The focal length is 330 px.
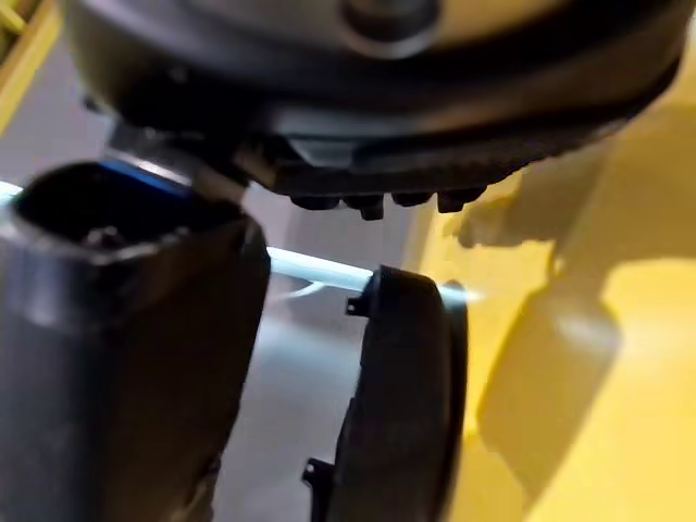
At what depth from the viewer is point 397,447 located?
98 mm

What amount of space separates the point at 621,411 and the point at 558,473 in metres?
0.022

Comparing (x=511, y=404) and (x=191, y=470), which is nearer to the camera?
(x=191, y=470)

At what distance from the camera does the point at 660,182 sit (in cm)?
7.4

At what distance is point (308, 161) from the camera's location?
0.066 meters

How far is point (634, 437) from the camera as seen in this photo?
0.210ft

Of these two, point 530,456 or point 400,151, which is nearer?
point 400,151

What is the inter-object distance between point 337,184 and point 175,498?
7.2 cm

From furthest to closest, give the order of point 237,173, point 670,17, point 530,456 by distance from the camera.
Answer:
point 530,456 > point 237,173 > point 670,17

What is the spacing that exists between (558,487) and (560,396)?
0.81 inches

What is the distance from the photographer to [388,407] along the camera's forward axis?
10.2cm

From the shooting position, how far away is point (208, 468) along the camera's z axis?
0.231ft

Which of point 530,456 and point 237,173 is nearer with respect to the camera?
point 237,173

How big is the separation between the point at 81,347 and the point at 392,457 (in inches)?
3.36

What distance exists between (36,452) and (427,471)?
0.091 m

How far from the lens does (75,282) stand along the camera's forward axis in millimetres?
38

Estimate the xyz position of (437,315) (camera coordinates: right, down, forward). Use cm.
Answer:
(3.1, 1.8, 12.2)

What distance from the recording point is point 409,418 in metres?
0.101

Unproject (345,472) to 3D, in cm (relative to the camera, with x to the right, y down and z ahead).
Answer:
(-0.3, 6.0, 9.6)

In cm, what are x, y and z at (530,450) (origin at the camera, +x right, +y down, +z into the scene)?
(4.6, 4.8, 8.7)

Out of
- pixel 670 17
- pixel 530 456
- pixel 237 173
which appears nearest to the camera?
pixel 670 17

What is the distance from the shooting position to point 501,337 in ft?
0.382

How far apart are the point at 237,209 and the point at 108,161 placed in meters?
0.022
